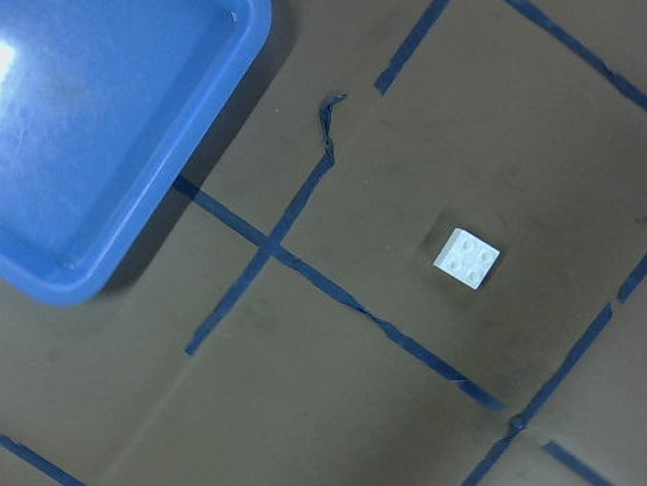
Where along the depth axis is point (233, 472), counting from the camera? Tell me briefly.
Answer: Estimated at 49.0 cm.
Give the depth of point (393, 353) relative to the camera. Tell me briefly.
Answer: Somewhere near 48.8 cm.
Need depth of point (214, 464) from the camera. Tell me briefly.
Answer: About 48.8 cm.
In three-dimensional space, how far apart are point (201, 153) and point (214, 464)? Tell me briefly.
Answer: Somewhere around 23.6 cm.
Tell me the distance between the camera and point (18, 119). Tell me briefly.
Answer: Estimated at 45.1 cm.
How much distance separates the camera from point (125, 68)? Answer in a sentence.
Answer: It's 45.3 cm away.
